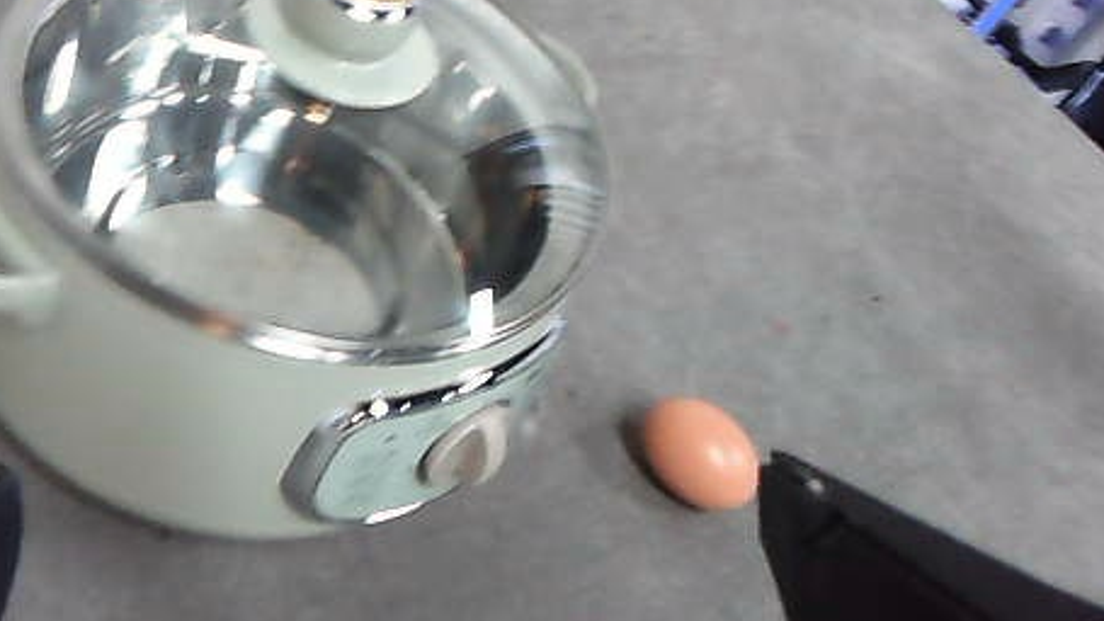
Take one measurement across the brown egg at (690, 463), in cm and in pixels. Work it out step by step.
Physical size ≈ 4.5 cm
Opposite edges: (667, 487), (734, 420)
Apparent size = √((734 - 667)² + (487 - 420)²) = 95 px
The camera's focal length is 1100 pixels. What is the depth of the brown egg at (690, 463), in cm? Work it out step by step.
Distance = focal length · physical size / apparent size = 1100 · 4.5 / 95 = 52.1 cm
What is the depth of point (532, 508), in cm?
49.7
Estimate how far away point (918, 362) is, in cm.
65.0
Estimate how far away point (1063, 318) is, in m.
0.726
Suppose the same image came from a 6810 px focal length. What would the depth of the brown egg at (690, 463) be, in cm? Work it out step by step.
Distance = focal length · physical size / apparent size = 6810 · 4.5 / 95 = 322.6 cm
